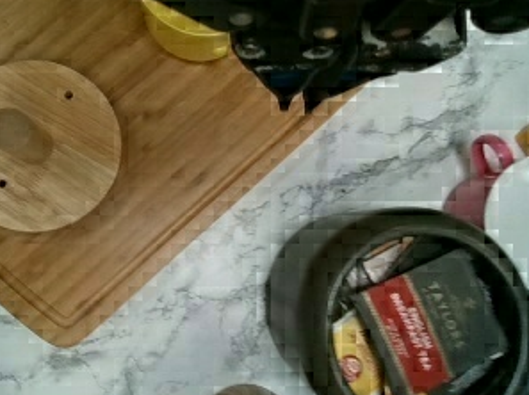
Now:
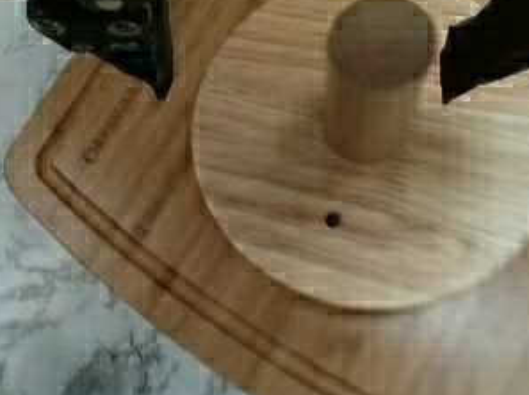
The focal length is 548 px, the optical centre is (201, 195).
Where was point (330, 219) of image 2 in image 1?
[1, 183]
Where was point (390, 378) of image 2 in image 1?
[11, 258]
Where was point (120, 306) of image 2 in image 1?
out of view
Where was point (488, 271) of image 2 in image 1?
[57, 226]
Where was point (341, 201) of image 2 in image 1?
[8, 177]
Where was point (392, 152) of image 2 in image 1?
[38, 162]
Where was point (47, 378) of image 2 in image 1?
out of view
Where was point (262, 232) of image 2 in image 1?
out of view
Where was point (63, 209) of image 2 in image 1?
out of view
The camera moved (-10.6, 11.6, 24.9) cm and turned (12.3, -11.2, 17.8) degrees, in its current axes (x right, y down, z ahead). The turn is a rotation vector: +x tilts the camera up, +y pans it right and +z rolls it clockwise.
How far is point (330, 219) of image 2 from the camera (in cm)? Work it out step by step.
Match in image 1: (1, 183)
Lens distortion: small
With the camera's turn undone = (1, 183) rotated by (-12.3, 11.2, -17.8) degrees = (134, 343)
Shift in x = 134 - 330 = -196 px
Pixels from centre = 134 - 201 = -67 px
Depth = (focal length × move right - pixels from centre × move ahead) / shift = (548 × (-10.6) - (-67) × 24.9) / (-196) = (-5808.8 - (-1668.3)) / (-196) = -4140.5 / (-196) = 21.1 cm
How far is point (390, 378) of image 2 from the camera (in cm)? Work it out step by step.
Match in image 1: (11, 258)
Lens distortion: small
With the camera's turn undone = (11, 258) rotated by (-12.3, 11.2, -17.8) degrees = (163, 416)
Shift in x = 163 - 390 = -227 px
Pixels from centre = 163 - 201 = -38 px
Depth = (focal length × move right - pixels from centre × move ahead) / shift = (548 × (-10.6) - (-38) × 24.9) / (-227) = (-5808.8 - (-946.2)) / (-227) = -4862.6 / (-227) = 21.4 cm
